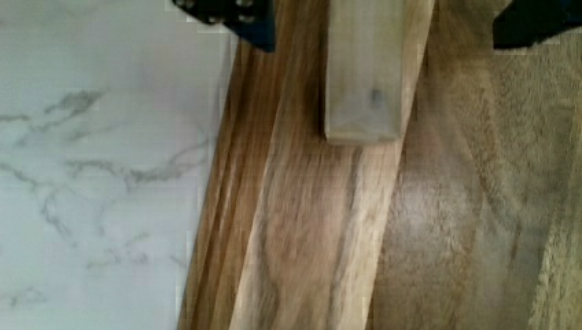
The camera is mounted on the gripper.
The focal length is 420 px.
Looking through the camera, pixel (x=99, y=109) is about 24cm away.
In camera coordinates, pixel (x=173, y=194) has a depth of 23cm.
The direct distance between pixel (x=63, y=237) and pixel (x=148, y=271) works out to 5cm.
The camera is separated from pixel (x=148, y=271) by 23cm.
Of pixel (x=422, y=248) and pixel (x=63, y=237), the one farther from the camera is pixel (x=63, y=237).
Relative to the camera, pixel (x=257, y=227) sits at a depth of 21cm.
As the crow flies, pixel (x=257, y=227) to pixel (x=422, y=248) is 8cm.
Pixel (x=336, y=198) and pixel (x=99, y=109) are 14cm apart.
